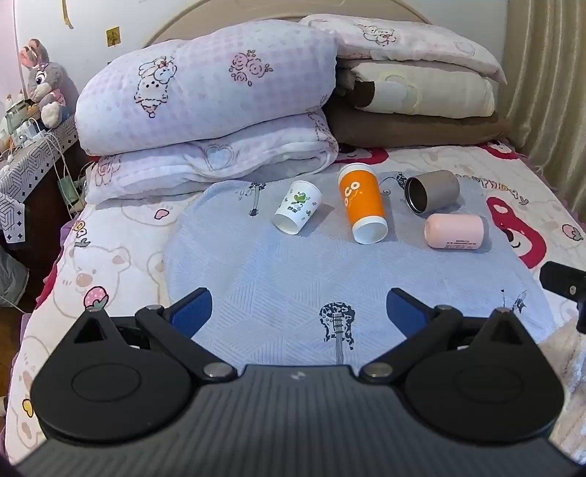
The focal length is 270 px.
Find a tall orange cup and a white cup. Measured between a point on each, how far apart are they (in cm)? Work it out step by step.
Tall orange cup: at (357, 179), depth ≈ 46.7 cm
White cup: at (302, 199), depth ≈ 46.5 cm
Offset across the image ≈ 10.3 cm
Depth offset = 46.7 − 46.5 = 0.2 cm
Straight-line distance = √(offset across the image² + depth offset²) = √(10.3² + 0.2²) = 10.3 cm
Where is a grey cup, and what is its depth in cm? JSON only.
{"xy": [430, 191], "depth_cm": 45.5}
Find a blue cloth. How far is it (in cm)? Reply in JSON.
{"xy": [302, 298], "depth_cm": 38.6}
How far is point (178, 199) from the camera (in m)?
0.61
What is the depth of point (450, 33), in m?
0.61
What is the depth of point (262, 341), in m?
0.34
